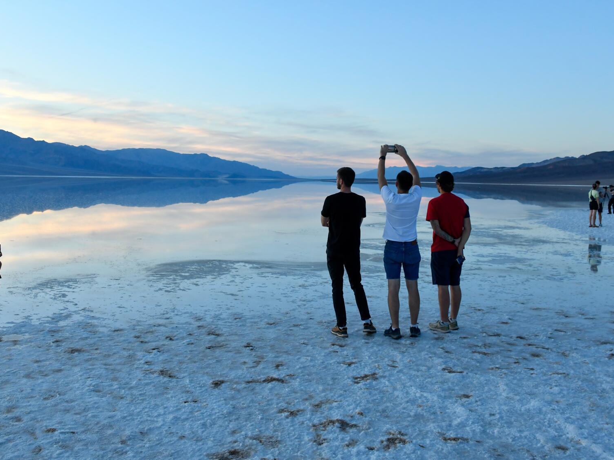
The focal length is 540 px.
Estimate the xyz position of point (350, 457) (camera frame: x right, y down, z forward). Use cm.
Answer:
(26, 134, 322)

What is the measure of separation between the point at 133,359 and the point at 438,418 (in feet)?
8.93

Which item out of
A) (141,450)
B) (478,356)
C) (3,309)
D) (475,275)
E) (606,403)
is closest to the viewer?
(141,450)

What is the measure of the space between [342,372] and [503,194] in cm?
5681

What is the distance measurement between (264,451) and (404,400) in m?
1.25

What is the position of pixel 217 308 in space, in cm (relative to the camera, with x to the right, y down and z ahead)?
(-114, 101, 688)

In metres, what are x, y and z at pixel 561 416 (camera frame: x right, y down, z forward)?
(1.75, 1.28, 3.82)

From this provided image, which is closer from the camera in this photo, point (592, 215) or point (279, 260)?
point (279, 260)

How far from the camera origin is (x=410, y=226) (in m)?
5.58

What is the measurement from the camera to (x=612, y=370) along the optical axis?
4711mm

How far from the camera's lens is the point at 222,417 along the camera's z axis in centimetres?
371

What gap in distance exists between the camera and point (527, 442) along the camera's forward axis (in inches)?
136

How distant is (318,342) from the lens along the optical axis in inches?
215

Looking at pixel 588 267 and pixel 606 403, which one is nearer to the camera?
pixel 606 403

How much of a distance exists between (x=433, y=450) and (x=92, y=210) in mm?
23286

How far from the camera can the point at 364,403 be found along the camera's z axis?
3980 millimetres

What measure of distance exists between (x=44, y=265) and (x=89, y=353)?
5.71 metres

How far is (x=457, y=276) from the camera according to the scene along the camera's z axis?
236 inches

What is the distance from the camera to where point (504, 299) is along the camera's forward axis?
7563mm

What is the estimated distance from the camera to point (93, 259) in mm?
10688

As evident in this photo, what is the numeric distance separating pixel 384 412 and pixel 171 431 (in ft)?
4.82

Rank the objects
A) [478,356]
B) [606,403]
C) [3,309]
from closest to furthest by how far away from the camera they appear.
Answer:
[606,403] → [478,356] → [3,309]

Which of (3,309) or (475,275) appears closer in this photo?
(3,309)
